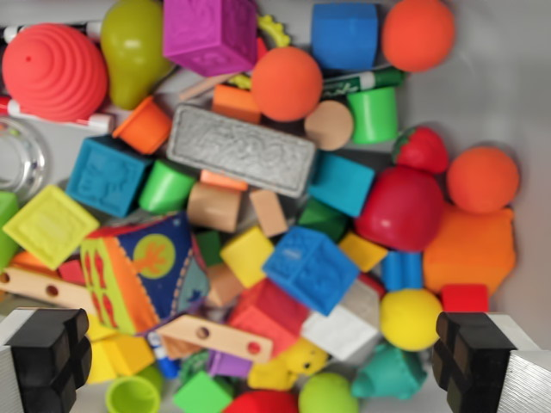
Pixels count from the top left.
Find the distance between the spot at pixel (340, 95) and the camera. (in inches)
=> 16 inches.
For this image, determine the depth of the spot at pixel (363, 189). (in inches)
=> 15 inches.
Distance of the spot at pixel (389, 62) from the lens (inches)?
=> 16 inches.
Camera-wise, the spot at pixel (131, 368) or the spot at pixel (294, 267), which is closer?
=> The spot at pixel (294, 267).
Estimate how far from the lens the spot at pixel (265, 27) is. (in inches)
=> 15 inches.
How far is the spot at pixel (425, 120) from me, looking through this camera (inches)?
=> 16 inches.
